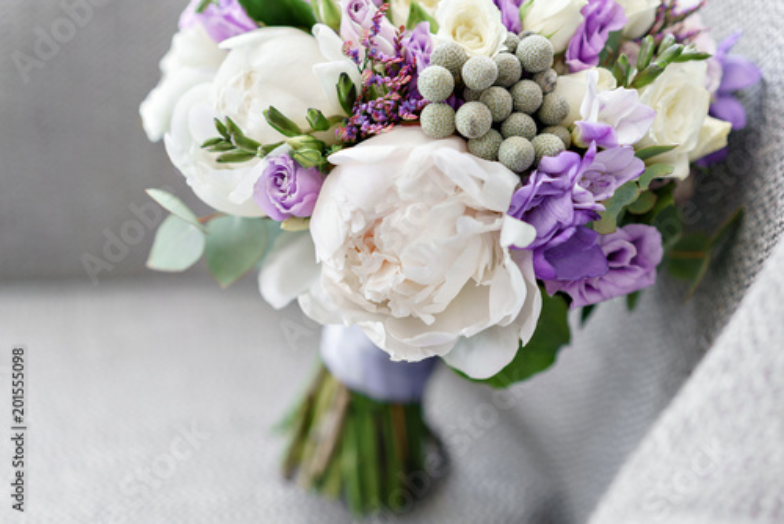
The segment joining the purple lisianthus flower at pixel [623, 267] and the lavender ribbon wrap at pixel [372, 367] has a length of 165 millimetres.
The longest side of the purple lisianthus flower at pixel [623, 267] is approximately 45 millimetres.
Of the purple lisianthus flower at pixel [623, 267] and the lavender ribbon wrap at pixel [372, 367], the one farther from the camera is the lavender ribbon wrap.
